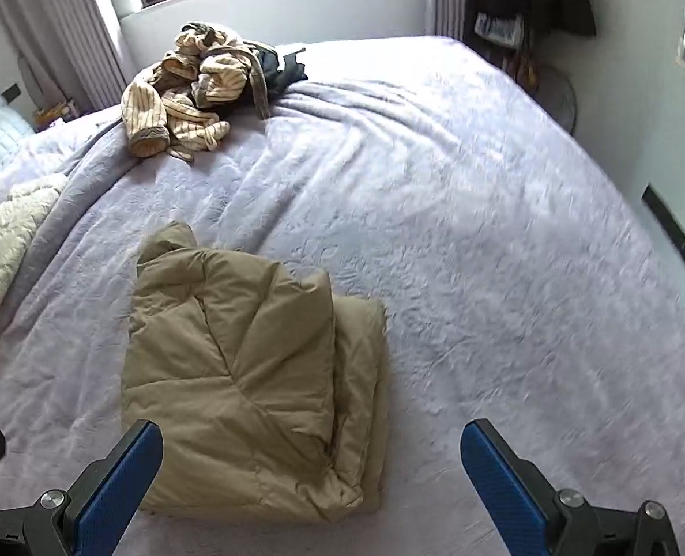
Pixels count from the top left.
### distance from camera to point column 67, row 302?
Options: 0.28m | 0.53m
0.53m

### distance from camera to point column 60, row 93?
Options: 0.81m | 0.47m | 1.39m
1.39m

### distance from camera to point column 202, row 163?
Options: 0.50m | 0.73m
0.73m

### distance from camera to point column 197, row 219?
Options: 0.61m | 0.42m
0.61m

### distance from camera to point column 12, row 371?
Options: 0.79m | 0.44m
0.44m

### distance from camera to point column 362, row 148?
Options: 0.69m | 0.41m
0.69m

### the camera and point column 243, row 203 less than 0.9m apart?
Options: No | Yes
Yes

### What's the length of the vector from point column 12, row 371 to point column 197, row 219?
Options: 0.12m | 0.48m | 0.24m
0.48m

